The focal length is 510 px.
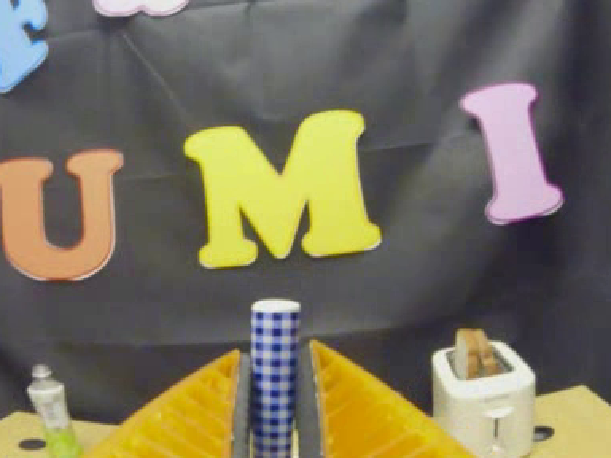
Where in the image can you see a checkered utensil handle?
[274, 399]

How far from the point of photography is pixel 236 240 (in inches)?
38.48

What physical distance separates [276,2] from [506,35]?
0.503 m

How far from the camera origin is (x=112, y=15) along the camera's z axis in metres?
0.963

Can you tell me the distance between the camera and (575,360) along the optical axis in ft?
3.177

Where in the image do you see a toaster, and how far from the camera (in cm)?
[484, 399], 61.4 cm

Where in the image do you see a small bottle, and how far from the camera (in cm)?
(53, 412), 69.5 cm

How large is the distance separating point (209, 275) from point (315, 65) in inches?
20.36

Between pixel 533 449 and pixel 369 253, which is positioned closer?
pixel 533 449

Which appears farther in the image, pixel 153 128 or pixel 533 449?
pixel 153 128

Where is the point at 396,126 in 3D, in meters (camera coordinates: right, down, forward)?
(0.181, -0.226, 0.975)

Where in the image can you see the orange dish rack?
(377, 430)

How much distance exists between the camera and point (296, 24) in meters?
0.968

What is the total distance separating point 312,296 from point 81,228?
48.4 cm

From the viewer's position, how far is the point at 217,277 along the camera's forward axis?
975 millimetres

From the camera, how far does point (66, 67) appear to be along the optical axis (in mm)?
969

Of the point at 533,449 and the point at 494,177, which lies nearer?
the point at 533,449

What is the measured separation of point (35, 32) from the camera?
37.96 inches

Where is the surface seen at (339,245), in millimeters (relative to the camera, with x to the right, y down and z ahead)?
(65, 37, 973)

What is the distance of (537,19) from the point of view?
37.31 inches

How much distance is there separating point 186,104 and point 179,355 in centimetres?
57.5
